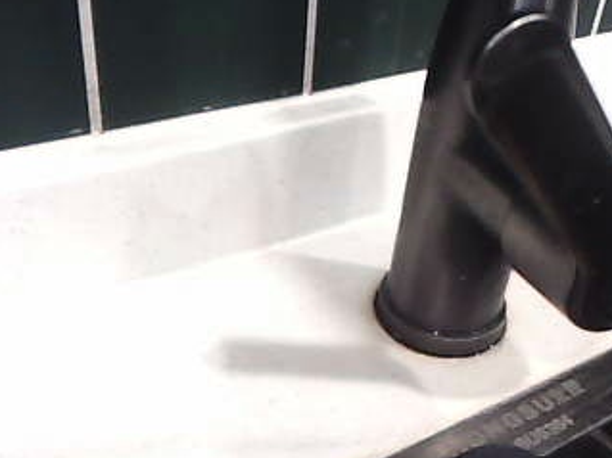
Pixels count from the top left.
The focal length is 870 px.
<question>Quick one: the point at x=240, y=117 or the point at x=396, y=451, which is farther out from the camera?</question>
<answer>the point at x=240, y=117</answer>
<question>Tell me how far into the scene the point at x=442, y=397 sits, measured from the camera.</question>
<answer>27.6 cm</answer>
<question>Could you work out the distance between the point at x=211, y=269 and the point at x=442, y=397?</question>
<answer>9.6 cm</answer>
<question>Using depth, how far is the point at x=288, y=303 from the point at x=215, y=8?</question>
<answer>10.0 cm</answer>
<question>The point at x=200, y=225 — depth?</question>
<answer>30.6 cm</answer>
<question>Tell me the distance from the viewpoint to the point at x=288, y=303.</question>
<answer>30.8 cm</answer>
